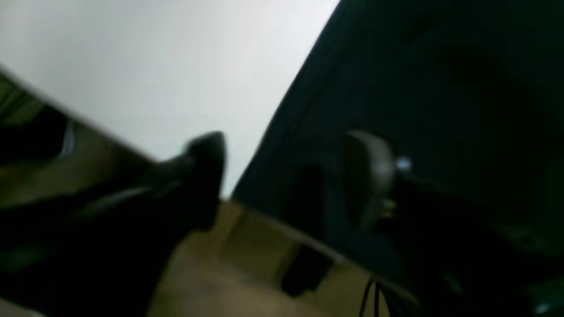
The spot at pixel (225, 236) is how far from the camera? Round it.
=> Looking through the camera, the spot at pixel (225, 236) is about 92 cm away.
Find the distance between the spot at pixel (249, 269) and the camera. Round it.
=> From where the picture was taken, the spot at pixel (249, 269) is about 94 cm away.
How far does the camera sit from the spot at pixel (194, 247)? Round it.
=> Seen from the camera, the spot at pixel (194, 247) lies at a depth of 92 cm.
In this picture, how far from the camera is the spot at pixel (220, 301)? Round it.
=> In camera coordinates, the spot at pixel (220, 301) has a depth of 93 cm.
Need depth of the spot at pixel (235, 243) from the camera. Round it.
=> The picture puts the spot at pixel (235, 243) at a depth of 93 cm.
